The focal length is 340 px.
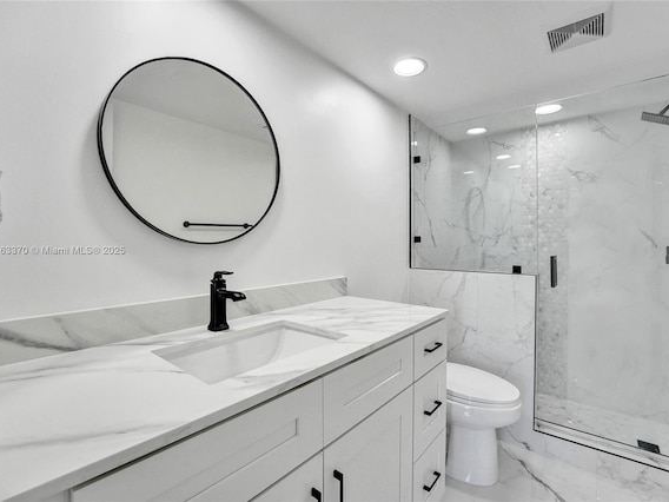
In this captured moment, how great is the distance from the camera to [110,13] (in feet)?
3.45

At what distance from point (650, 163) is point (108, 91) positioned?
2658mm

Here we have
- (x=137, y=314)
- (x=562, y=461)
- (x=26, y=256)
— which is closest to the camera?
(x=26, y=256)

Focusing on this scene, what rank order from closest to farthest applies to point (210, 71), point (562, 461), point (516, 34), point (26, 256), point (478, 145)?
1. point (26, 256)
2. point (210, 71)
3. point (516, 34)
4. point (562, 461)
5. point (478, 145)

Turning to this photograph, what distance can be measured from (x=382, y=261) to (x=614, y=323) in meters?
1.55

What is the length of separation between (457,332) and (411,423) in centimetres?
113

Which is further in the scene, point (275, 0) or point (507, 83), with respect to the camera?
point (507, 83)

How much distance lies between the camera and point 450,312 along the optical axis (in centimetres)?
228

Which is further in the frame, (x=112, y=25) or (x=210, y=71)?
(x=210, y=71)

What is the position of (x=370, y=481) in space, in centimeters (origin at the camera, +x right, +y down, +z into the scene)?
(11, 72, 104)

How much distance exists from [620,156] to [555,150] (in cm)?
35

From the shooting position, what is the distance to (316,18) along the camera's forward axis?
4.81 ft

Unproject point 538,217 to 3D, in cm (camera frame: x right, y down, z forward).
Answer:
(135, -22, 214)

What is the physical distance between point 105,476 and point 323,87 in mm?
1742

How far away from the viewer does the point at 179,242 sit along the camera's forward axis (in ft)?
3.99

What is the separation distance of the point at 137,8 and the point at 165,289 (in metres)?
0.91

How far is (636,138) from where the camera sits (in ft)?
6.22

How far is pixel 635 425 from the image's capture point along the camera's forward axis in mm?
1892

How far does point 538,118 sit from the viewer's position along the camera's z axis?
84.3 inches

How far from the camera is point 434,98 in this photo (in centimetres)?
221

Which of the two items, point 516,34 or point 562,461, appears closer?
point 516,34

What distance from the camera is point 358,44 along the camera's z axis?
1638 mm

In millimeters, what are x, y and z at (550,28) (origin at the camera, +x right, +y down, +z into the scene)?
(990, -1015, 1487)
